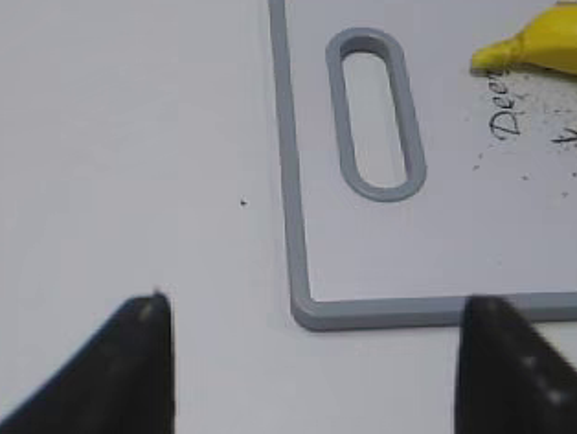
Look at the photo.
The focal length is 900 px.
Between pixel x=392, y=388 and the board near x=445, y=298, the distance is 45 mm.
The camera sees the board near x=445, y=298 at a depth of 382 mm.
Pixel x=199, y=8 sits 481 mm from the camera.
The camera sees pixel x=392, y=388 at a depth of 365 mm.
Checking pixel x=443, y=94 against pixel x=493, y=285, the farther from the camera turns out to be pixel x=443, y=94.
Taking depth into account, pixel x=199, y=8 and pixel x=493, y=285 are 218 mm apart.
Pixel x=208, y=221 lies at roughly 406 mm from the camera.
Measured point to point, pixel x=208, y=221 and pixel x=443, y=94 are 136 mm apart.
